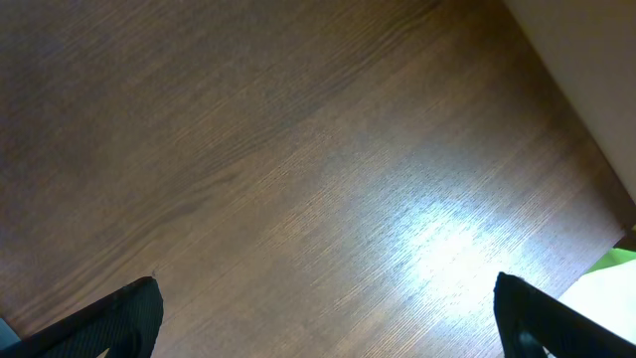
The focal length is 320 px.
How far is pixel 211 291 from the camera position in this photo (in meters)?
0.343

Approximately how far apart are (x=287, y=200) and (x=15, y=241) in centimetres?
26.8

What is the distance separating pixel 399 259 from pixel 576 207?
0.809ft

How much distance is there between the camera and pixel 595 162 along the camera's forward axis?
0.413 m

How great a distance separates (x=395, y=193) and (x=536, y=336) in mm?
298

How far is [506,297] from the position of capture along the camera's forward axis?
88 mm

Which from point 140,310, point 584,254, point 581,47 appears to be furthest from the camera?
point 584,254

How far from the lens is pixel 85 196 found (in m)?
0.321

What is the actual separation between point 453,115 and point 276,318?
309 mm

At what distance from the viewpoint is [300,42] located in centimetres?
35.0

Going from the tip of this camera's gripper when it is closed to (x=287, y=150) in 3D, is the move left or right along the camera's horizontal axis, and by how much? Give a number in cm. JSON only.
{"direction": "left", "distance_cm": 2.9}

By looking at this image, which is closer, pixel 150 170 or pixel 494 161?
pixel 150 170

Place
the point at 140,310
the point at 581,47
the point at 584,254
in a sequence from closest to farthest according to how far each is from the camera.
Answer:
1. the point at 140,310
2. the point at 581,47
3. the point at 584,254

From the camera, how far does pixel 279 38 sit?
347mm

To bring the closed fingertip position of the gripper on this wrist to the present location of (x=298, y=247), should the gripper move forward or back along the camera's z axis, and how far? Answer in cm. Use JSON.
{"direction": "forward", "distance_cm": 26.1}

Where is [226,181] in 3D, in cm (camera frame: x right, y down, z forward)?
(-9.4, 0.4, 34.2)

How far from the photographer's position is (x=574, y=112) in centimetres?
40.6

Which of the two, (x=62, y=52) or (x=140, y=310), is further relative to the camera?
(x=62, y=52)

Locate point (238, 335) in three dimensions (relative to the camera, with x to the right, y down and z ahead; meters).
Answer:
(-0.084, 0.171, 0.349)

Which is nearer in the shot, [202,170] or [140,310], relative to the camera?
[140,310]

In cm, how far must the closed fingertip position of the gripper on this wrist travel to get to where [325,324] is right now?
29.9

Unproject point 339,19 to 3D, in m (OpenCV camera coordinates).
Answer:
(0.027, -0.176, 0.356)

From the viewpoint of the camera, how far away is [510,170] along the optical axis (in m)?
0.394

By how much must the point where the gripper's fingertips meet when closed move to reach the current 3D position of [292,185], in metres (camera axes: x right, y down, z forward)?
(-0.024, -0.026, 0.258)

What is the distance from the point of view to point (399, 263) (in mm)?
374

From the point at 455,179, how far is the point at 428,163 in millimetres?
39

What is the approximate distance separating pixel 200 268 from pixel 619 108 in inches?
19.51
